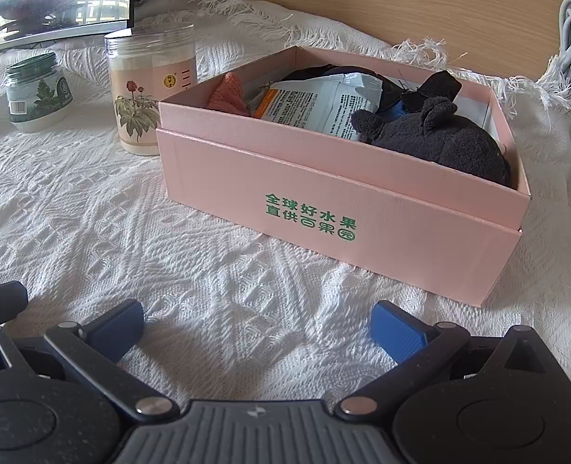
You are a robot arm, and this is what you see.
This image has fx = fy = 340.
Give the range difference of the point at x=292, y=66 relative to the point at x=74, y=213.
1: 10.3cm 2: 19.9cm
1: 10.3cm
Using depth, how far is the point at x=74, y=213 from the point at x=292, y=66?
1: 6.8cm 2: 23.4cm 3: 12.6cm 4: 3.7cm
2: 23.4cm
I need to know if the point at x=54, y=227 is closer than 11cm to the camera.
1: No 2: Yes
1: No
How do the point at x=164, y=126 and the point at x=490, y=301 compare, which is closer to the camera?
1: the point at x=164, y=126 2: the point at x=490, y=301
2: the point at x=490, y=301
